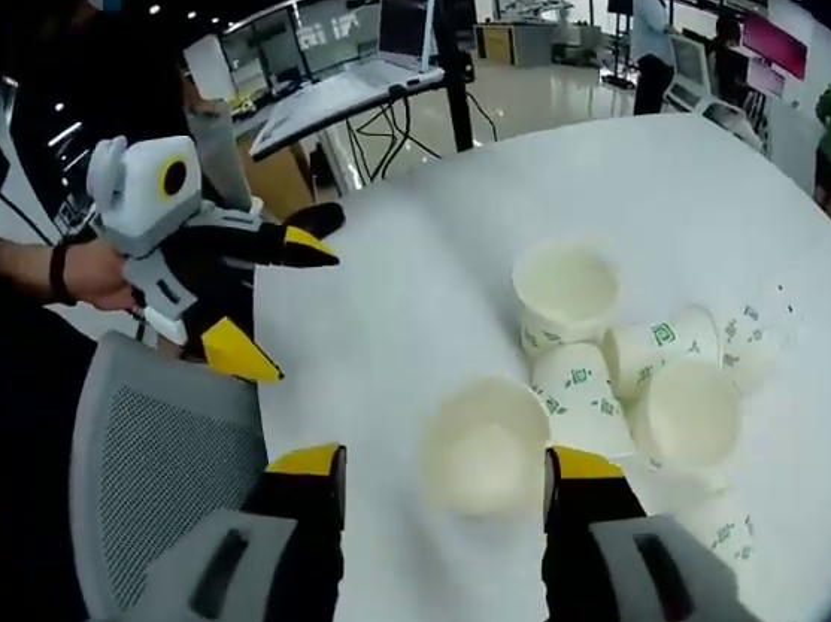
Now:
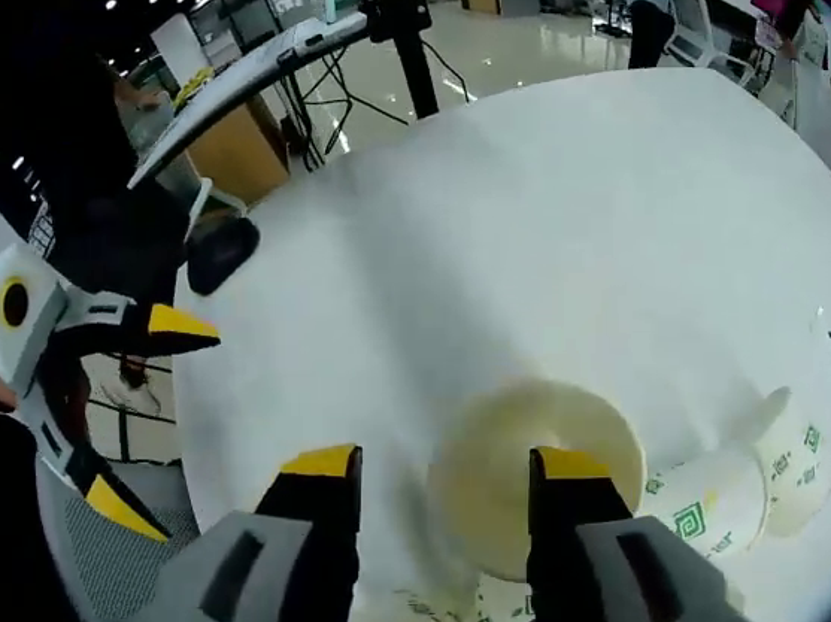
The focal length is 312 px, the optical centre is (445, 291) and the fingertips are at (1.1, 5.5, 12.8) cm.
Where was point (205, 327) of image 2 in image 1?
[330, 251]
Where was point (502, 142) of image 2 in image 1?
[531, 169]
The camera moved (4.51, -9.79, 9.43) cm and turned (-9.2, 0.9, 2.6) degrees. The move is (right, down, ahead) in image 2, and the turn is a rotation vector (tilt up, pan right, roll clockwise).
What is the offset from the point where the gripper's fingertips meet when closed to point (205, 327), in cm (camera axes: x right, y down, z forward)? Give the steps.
In image 1: (330, 251)
Lens distortion: too large to triangulate
Estimated depth ≈ 14.3 cm
Right of the camera ≈ -14.2 cm
Down from the camera ≈ 2.1 cm
From the fingertips = (right, down, depth) - fingertips = (-14.2, 2.1, 14.3) - (1.1, 5.5, 12.8) = (-15.3, -3.4, 1.5) cm
Would closing now pinch that exact spot? no
